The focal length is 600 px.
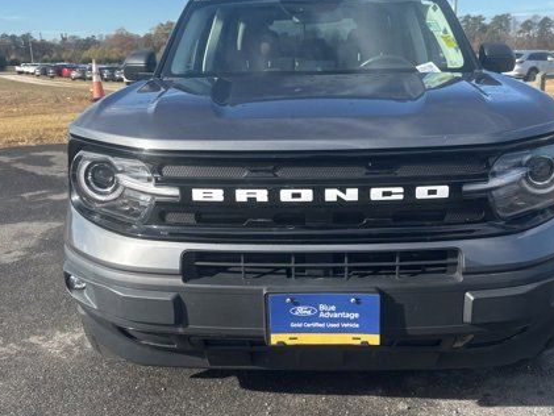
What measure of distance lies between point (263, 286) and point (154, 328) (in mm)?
453

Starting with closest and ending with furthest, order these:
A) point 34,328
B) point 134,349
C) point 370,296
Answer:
point 370,296 → point 134,349 → point 34,328

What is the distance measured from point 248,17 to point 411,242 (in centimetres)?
216

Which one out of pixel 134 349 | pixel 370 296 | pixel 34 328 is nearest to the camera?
pixel 370 296

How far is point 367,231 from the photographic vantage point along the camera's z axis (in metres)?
2.12

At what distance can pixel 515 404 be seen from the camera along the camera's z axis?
2.60 m

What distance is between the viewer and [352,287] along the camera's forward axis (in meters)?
2.09

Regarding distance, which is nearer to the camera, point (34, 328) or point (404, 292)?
point (404, 292)

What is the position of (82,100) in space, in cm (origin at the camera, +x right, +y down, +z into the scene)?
(-940, -519, 2899)

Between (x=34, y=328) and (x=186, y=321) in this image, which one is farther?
(x=34, y=328)

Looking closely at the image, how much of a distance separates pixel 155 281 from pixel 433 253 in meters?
1.00

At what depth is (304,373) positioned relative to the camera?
9.33 ft

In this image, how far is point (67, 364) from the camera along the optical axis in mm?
3096

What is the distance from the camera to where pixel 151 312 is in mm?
2186

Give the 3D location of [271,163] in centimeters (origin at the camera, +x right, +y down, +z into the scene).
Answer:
(-2, -16, 209)

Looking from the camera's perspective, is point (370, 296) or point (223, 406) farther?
point (223, 406)

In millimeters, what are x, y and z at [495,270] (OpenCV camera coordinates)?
(773, 221, 2100)

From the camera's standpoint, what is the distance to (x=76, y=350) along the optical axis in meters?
3.23

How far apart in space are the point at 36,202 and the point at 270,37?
156 inches

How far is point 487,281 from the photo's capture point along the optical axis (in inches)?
82.5

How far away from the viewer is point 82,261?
2355 mm

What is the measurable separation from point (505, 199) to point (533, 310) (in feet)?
1.36

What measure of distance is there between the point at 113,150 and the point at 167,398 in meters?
1.17
